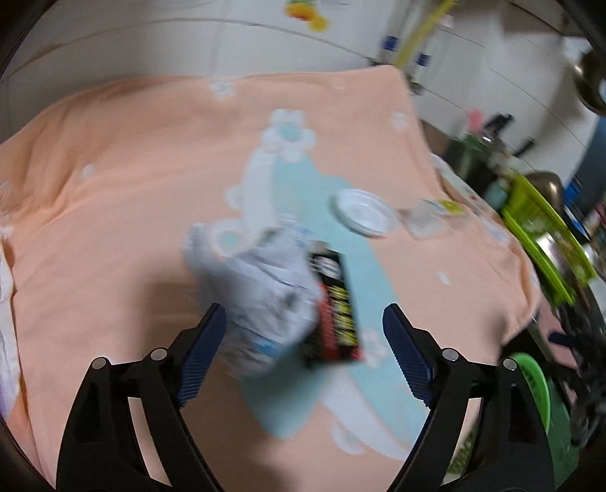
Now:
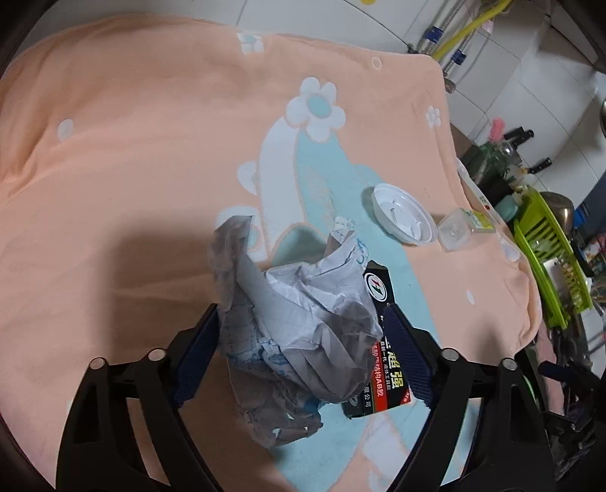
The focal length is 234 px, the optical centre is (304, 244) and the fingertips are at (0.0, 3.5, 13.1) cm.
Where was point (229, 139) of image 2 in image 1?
[216, 169]
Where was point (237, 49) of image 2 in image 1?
[212, 97]
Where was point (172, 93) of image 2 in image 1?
[167, 138]
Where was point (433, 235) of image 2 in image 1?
[399, 226]
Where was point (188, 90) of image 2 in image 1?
[179, 134]
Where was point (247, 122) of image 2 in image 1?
[231, 154]
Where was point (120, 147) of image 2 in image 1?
[131, 183]
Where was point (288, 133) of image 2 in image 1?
[266, 158]
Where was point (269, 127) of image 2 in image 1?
[249, 156]
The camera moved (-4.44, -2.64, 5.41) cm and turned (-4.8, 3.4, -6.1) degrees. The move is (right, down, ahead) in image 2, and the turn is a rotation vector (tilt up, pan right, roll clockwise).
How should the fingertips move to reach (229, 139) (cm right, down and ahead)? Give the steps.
Match in image 1: (216, 169)
Lens distortion: too large to triangulate
Estimated depth ≈ 22.7 cm
Right of the camera ≈ -8.2 cm
Down from the camera ≈ -11.5 cm
From the fingertips = (right, down, depth) − fingertips = (-8.2, -11.5, 22.7) − (0.0, 3.5, 13.1) = (-8.2, -15.0, 9.6) cm
Between the fingers? no
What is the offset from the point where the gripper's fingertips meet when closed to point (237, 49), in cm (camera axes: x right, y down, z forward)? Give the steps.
Match in image 1: (212, 97)
Lens distortion: large, but it mostly cancels out here
Without the rotation = (212, 97) rotated by (4.8, -3.4, 6.1) degrees = (208, 53)
Shift in x = 208 − 237 = -29 px
Pixels from centre = 208 − 304 = -96 px
Depth = (focal length × move right − pixels from centre × move ahead) ÷ shift = (234 × (-4.44) − (-96) × 5.41) ÷ (-29) = (-1038.96 − (-519.36)) ÷ (-29) = -519.6 ÷ (-29) = 17.9 cm
Right of the camera ≈ -7.3 cm
Down from the camera ≈ -21.2 cm
From the fingertips = (right, down, depth) − fingertips = (-7.3, -21.2, 17.9) − (0.0, 3.5, 13.1) = (-7.3, -24.7, 4.8) cm
Between the fingers? no
